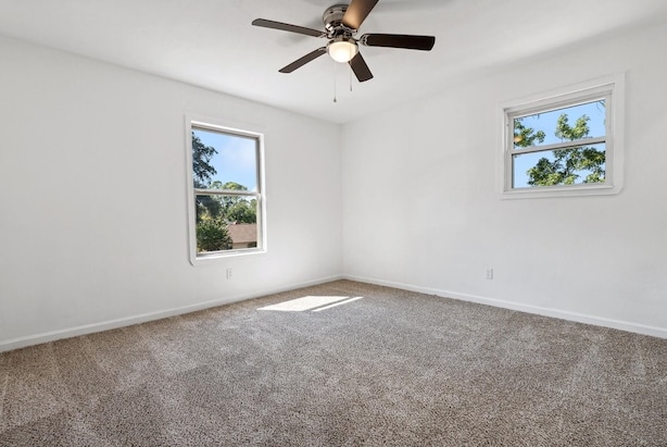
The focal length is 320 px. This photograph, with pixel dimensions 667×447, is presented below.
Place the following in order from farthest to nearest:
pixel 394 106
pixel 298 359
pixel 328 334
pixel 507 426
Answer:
pixel 394 106 → pixel 328 334 → pixel 298 359 → pixel 507 426

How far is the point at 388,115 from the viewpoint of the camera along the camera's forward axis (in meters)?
4.51

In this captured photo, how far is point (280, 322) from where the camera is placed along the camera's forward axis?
10.3ft

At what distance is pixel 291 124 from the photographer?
179 inches

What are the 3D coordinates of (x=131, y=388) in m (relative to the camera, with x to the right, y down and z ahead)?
(-1.23, 1.01, 1.96)

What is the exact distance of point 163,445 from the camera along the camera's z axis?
147 cm

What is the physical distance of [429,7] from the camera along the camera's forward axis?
2290mm

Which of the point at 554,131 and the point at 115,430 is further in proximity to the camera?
the point at 554,131

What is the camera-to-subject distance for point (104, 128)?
3006 millimetres

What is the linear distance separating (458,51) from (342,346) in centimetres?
279

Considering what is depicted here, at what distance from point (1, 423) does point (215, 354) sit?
3.69 feet

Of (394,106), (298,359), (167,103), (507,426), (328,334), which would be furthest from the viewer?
(394,106)

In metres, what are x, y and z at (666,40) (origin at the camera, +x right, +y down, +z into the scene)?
(2.66, -1.46, 2.52)

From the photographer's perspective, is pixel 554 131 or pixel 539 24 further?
pixel 554 131

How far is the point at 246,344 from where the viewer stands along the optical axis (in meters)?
2.62

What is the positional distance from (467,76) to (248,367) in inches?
140

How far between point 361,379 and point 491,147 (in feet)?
9.28

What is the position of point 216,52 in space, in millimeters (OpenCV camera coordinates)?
(-1034, -1513, 2867)

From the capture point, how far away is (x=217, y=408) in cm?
175

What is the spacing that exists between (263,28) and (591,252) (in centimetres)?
345

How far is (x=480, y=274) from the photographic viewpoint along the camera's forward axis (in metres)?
3.62

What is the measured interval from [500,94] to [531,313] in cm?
234

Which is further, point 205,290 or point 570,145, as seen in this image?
point 205,290
